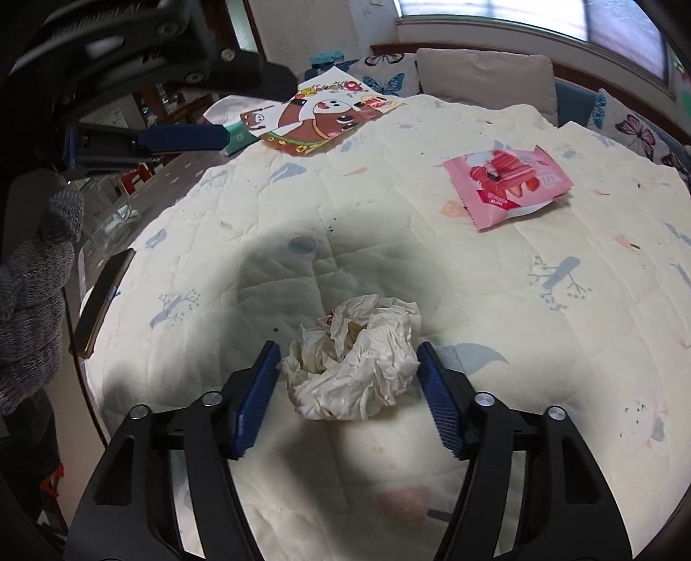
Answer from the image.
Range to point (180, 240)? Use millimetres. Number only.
266

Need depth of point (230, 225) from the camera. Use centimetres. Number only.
25.9

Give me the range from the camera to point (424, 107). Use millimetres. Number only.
397

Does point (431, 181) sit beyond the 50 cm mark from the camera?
no

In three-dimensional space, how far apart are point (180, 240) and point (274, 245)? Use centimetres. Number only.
14.3

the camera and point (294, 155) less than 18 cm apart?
no

